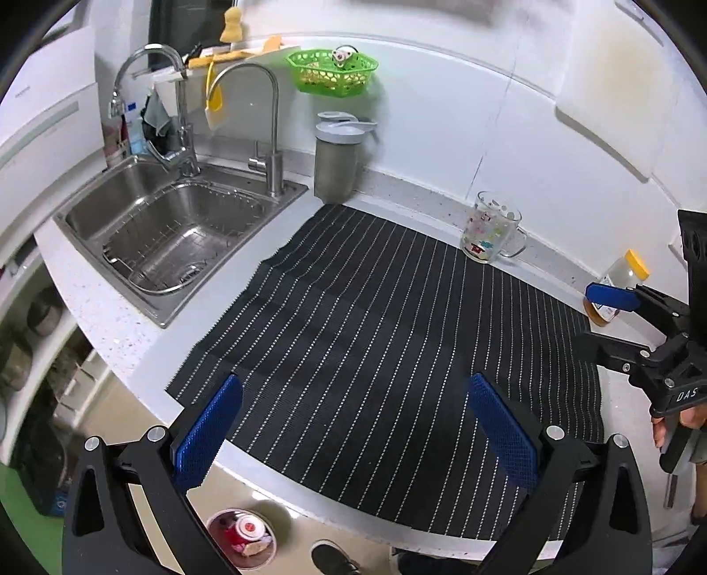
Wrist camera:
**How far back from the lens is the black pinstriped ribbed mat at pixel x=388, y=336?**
The scene depth at the black pinstriped ribbed mat at pixel x=388, y=336 is 33.4 centimeters.

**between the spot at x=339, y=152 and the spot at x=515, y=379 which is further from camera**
Depth comparison of the spot at x=339, y=152 and the spot at x=515, y=379: the farther is the spot at x=339, y=152.

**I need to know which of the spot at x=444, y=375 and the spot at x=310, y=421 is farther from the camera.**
Of the two, the spot at x=444, y=375 and the spot at x=310, y=421, the farther is the spot at x=444, y=375.

